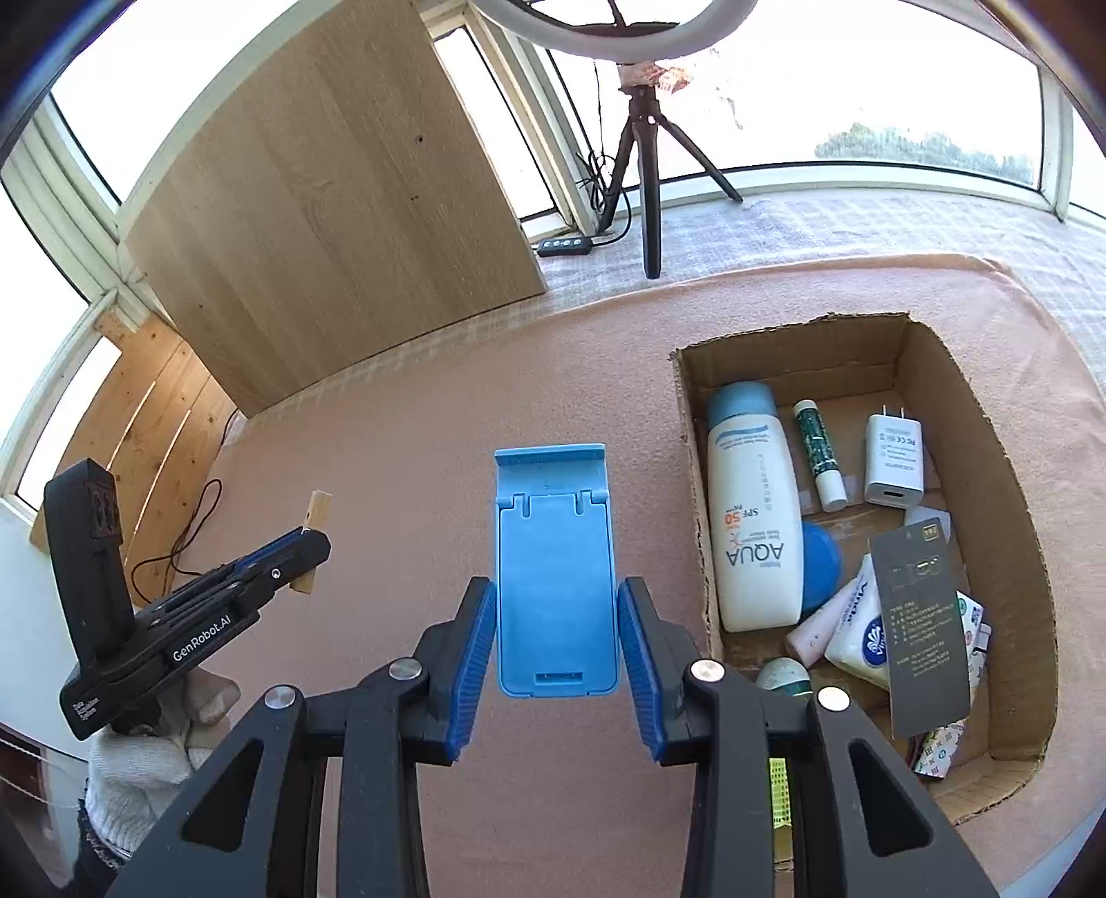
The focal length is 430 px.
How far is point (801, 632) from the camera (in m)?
0.169
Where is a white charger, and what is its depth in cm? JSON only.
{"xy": [893, 461], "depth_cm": 17.9}
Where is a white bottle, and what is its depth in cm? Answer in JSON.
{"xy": [755, 526], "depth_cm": 18.5}
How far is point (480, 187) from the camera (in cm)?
33.7
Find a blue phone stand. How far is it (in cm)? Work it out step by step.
Position in the image: (554, 575)
Endpoints: (495, 573), (613, 569)
Apparent size = √((613 - 495)² + (573 - 569)²) = 118 px
Actual size ≈ 3.4 cm
Depth = focal length × actual size / apparent size = 430 × 3.4 / 118 = 12.4 cm
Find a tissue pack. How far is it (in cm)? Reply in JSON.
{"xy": [865, 630], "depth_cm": 13.6}
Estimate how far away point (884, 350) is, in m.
0.203
